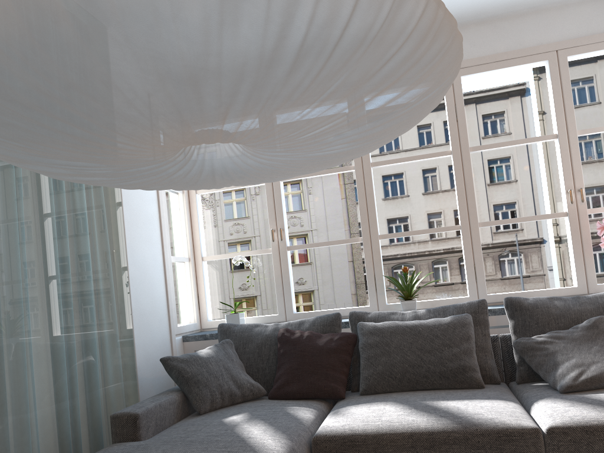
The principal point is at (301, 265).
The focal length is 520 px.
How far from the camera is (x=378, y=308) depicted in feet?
12.3

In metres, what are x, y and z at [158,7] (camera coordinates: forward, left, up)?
(0.89, 0.25, 0.44)

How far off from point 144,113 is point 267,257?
6219 centimetres

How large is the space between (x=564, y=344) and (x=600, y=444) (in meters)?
0.73

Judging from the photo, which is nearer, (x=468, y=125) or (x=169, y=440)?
(x=169, y=440)

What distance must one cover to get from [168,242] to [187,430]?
1.58 m

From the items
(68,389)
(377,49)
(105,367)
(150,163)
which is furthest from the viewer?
(105,367)

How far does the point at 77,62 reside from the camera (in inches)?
38.5

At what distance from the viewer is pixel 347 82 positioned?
3.78 feet

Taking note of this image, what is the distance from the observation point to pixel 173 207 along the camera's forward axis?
1458 inches

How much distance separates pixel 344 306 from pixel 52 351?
57897 millimetres

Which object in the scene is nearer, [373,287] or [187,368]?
[187,368]

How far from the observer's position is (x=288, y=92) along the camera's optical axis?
44.5 inches

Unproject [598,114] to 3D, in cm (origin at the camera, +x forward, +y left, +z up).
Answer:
(4672, -2660, 1353)

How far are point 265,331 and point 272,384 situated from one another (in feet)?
1.15

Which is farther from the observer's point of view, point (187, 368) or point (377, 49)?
point (187, 368)

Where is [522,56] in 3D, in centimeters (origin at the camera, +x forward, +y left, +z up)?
(356, -150, 143)

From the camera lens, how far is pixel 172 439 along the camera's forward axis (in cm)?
233

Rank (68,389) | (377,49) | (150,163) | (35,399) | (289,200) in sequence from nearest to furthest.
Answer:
1. (377,49)
2. (150,163)
3. (35,399)
4. (68,389)
5. (289,200)

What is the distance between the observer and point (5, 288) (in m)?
2.22

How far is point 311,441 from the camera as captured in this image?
2.37 metres

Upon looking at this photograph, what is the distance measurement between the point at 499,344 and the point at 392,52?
7.72 feet

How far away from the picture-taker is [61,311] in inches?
99.9
